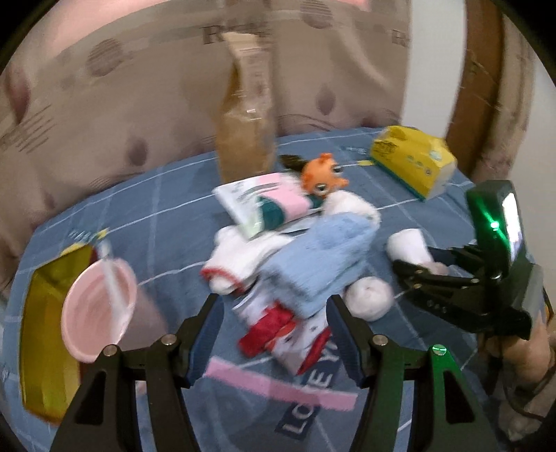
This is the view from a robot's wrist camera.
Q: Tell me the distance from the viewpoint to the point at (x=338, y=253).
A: 177 millimetres
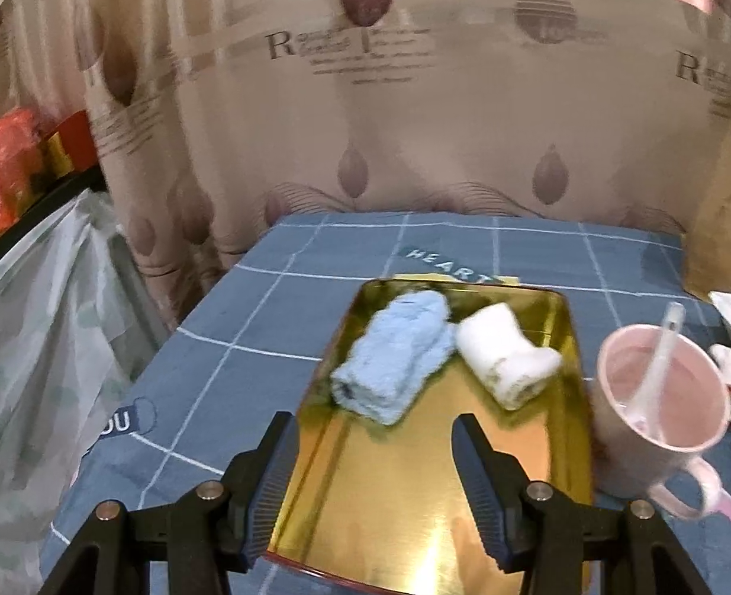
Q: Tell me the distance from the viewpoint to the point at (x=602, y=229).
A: 421 millimetres
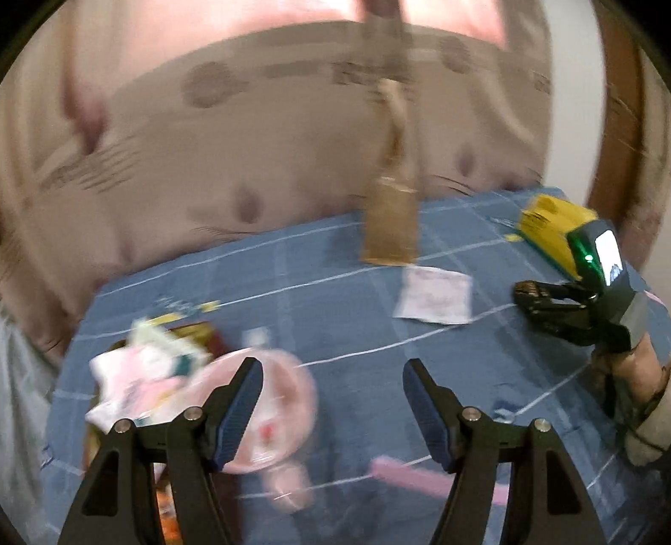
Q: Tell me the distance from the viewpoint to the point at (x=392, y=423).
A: 198 millimetres
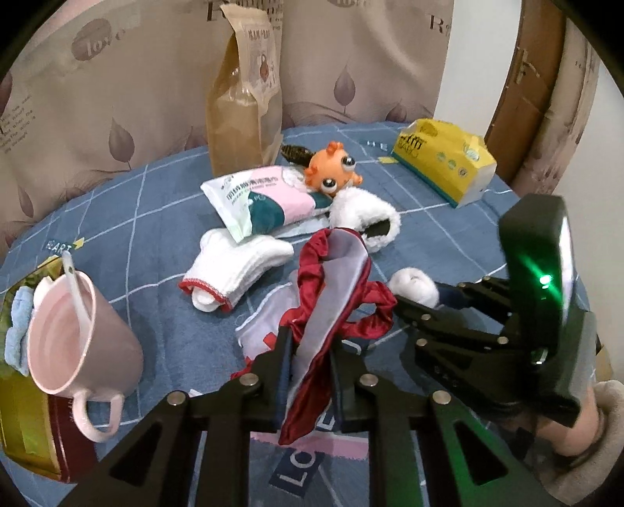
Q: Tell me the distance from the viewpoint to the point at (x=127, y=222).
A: 251 millimetres
